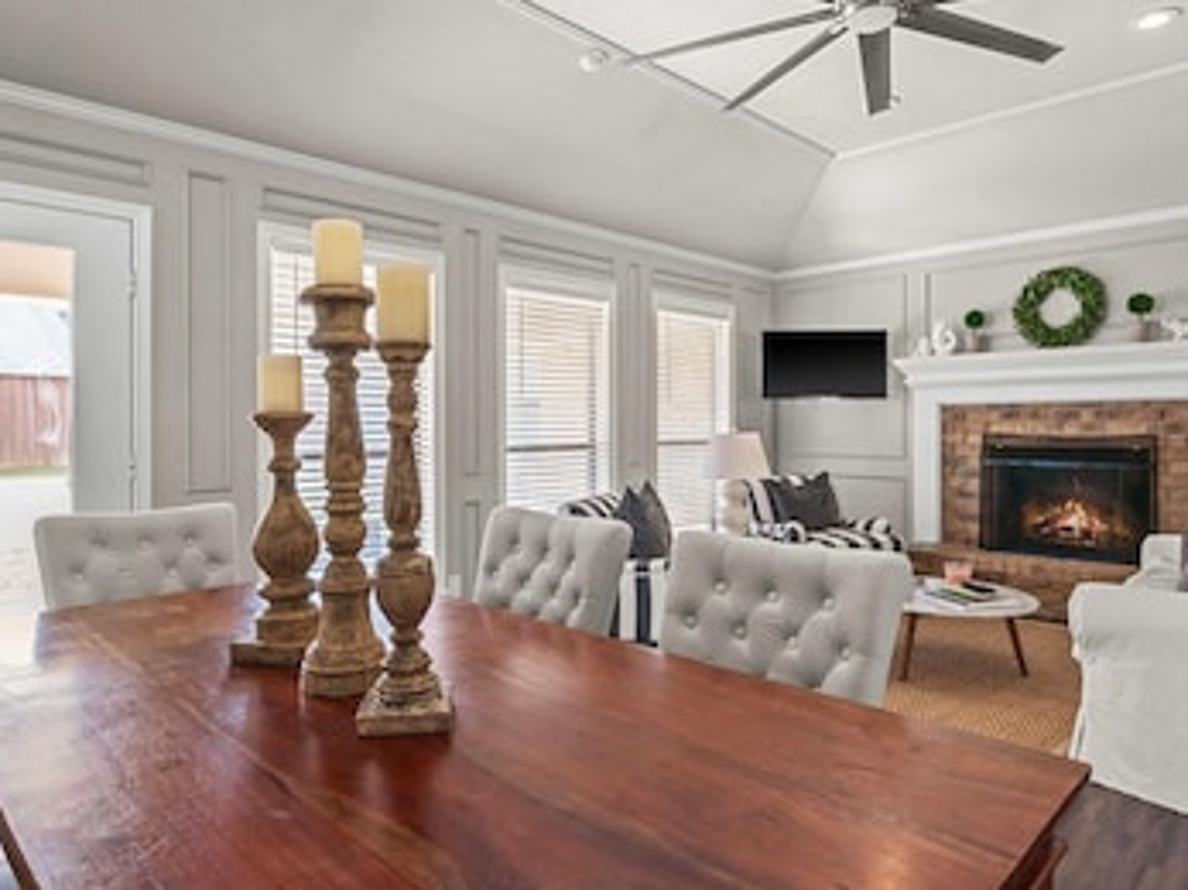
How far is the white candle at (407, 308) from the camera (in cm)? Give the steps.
Endpoints: (403, 263), (403, 343)
Physical size ≈ 11.7 cm
Size in pixels = 343 − 263 = 80 px
Focal length ≈ 840 px
Depth = focal length × physical size ÷ size in pixels = 840 × 11.7 ÷ 80 = 122.8 cm
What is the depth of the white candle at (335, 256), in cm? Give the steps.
Endpoints: (338, 218), (338, 286)
Physical size ≈ 10.6 cm
Size in pixels = 286 − 218 = 68 px
Depth = focal length × physical size ÷ size in pixels = 840 × 10.6 ÷ 68 = 130.9 cm
